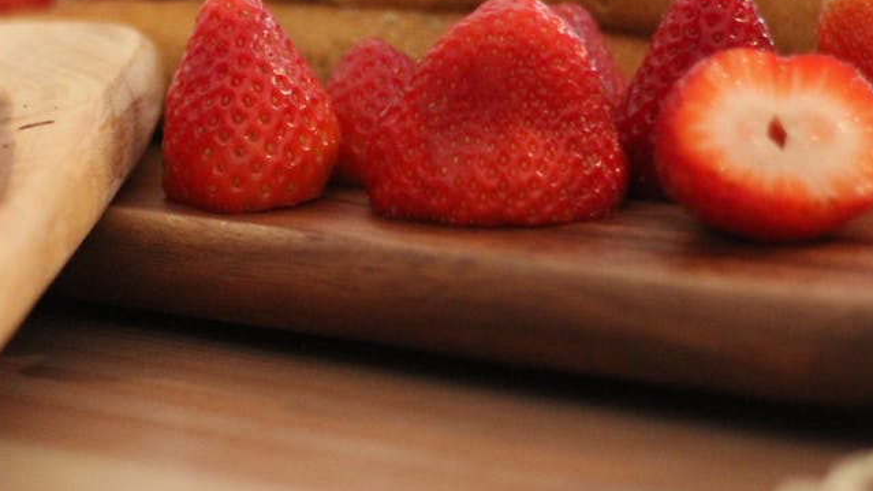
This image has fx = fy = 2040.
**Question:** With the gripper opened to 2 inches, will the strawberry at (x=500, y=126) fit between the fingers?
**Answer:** Yes.

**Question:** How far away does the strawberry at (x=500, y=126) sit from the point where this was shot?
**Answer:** 11.6 inches.

